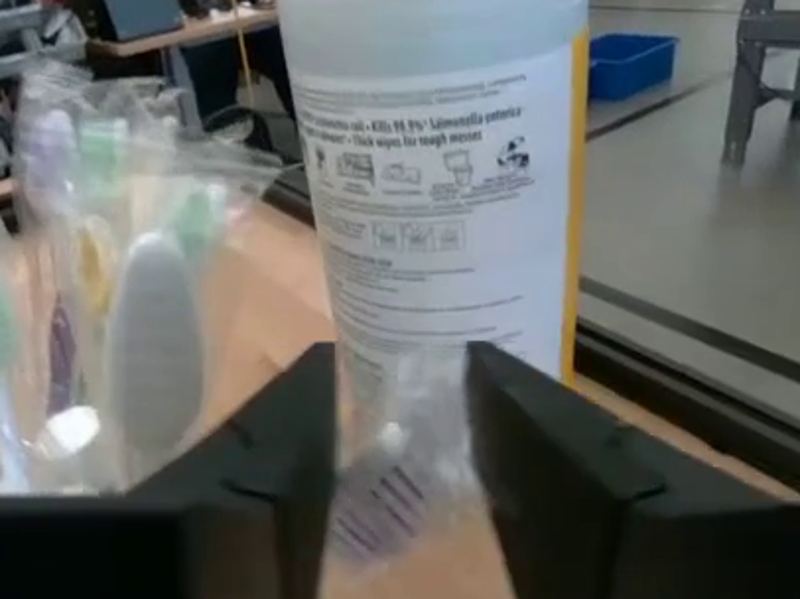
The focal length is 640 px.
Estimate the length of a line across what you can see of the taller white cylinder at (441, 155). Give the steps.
Actual span ≈ 9.4 cm
Endpoints: (305, 157), (579, 154)
Span in the image = √((579 - 305)² + (157 - 154)²) = 274 px
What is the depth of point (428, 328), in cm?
23.4
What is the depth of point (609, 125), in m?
2.91
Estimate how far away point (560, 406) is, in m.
0.08
